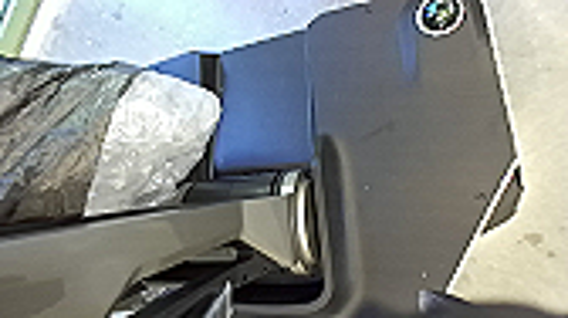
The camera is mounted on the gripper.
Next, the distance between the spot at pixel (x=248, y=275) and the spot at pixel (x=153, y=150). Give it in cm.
approximately 15.9 cm
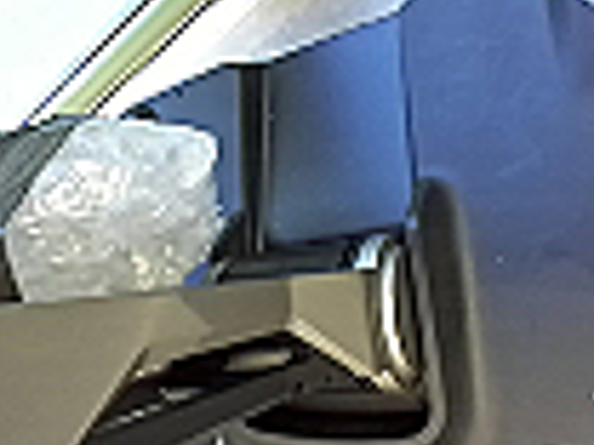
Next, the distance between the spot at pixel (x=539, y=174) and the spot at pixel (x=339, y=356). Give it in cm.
approximately 22.2 cm
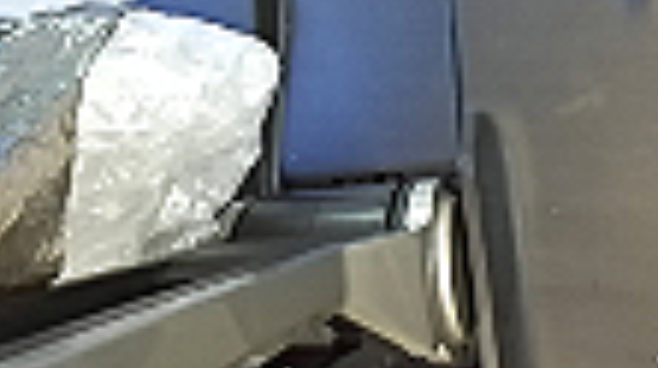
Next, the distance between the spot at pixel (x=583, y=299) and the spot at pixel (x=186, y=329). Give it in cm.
approximately 30.5 cm
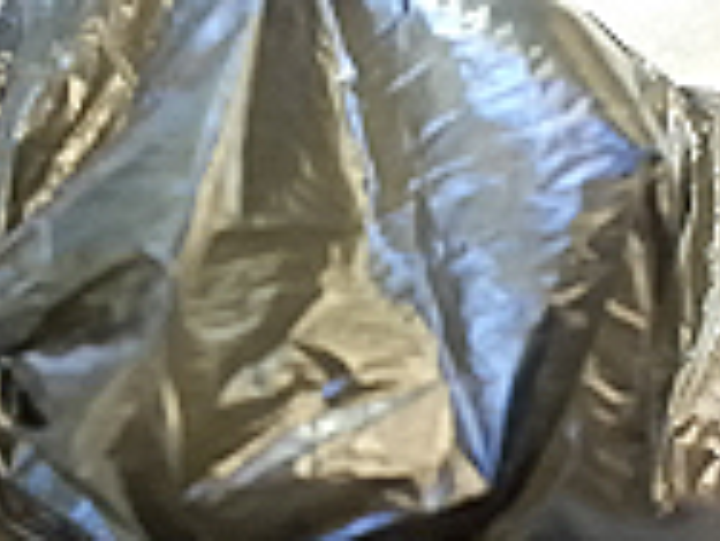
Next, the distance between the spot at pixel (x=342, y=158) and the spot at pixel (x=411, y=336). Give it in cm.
approximately 5.2 cm
